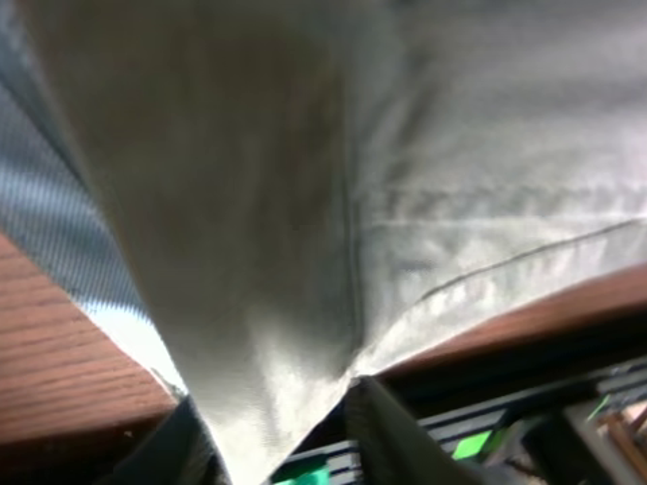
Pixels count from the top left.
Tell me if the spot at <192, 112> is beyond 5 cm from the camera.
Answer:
yep
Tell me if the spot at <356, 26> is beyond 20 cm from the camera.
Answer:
nope
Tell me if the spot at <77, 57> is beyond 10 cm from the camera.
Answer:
nope
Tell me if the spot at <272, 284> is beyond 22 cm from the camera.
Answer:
nope
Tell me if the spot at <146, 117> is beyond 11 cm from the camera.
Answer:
nope
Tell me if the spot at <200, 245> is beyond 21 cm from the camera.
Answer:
nope
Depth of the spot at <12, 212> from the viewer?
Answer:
Roughly 8.2 cm from the viewpoint.
